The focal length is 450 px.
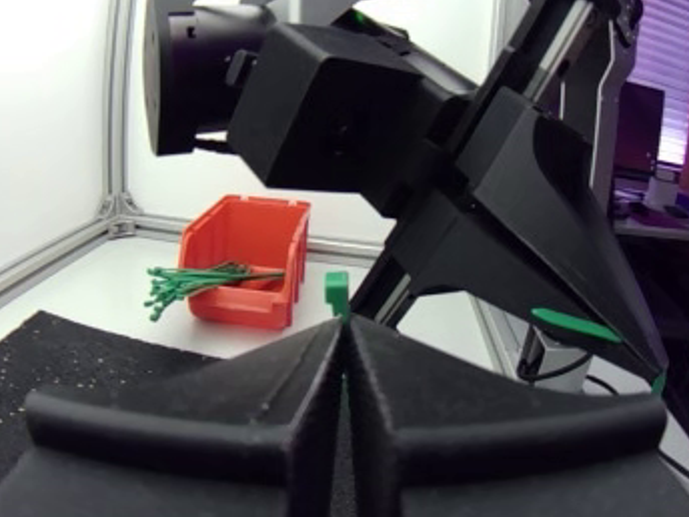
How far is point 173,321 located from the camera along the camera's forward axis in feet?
1.876

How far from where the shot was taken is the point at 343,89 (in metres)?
0.115

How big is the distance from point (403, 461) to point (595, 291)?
0.309 feet

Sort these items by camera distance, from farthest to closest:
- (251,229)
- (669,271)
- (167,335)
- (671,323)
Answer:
(669,271) → (671,323) → (251,229) → (167,335)

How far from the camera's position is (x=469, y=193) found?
14.6 centimetres

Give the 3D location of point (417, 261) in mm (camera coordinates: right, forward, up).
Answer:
(24, 150, -1)

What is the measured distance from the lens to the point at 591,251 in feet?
0.357

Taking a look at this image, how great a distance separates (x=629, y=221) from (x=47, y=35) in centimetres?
171.4

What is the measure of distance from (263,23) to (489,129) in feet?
0.332

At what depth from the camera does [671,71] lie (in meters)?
2.114

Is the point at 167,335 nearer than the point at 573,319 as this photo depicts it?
No

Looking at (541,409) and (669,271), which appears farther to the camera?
(669,271)

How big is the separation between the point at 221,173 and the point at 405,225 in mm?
735

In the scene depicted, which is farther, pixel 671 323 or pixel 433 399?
pixel 671 323

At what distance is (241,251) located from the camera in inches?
29.20

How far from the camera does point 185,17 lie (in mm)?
147

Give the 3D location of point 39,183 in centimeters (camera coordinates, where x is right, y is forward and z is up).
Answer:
(-51.2, 62.8, 11.1)

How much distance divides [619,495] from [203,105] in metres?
0.171

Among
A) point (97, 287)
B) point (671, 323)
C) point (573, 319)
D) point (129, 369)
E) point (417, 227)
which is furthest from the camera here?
point (671, 323)

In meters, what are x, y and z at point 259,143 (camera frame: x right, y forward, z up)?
(-0.024, 0.122, 0.032)

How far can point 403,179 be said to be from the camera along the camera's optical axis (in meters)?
0.141

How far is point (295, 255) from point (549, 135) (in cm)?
45.6

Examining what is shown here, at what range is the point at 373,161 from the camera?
14.5 cm
